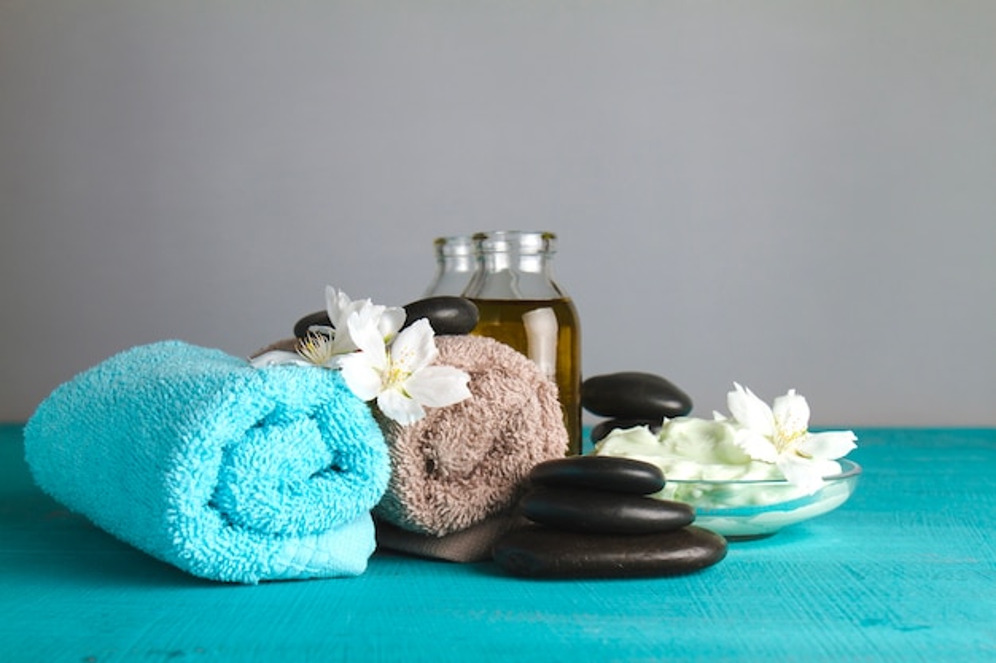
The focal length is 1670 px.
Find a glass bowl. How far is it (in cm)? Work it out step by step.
Position in the image: (759, 501)
Endpoints: (656, 496), (853, 492)
Size in pixels = √((853 - 656)² + (496 - 492)²) = 197 px
Real size ≈ 9.8 cm
Depth = focal length · real size / size in pixels = 1670 · 9.8 / 197 = 83.1 cm
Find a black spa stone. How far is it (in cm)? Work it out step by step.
Position in the image: (606, 554)
Endpoints: (492, 554), (726, 550)
Size in pixels = √((726 - 492)² + (554 - 550)²) = 234 px
Real size ≈ 10.9 cm
Depth = focal length · real size / size in pixels = 1670 · 10.9 / 234 = 77.8 cm
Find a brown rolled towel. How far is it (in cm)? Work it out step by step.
Position in the image: (473, 442)
Endpoints: (406, 550), (533, 363)
Size in pixels = √((533 - 406)² + (550 - 363)²) = 226 px
Real size ≈ 11.0 cm
Depth = focal length · real size / size in pixels = 1670 · 11.0 / 226 = 81.3 cm
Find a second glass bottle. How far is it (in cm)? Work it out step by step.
Position in the image: (530, 310)
Endpoints: (494, 231), (579, 452)
Size in pixels = √((579 - 494)² + (452 - 231)²) = 237 px
Real size ≈ 13.2 cm
Depth = focal length · real size / size in pixels = 1670 · 13.2 / 237 = 93.0 cm
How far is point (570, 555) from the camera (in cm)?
77.6
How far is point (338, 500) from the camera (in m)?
0.763
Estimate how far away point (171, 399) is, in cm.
75.4
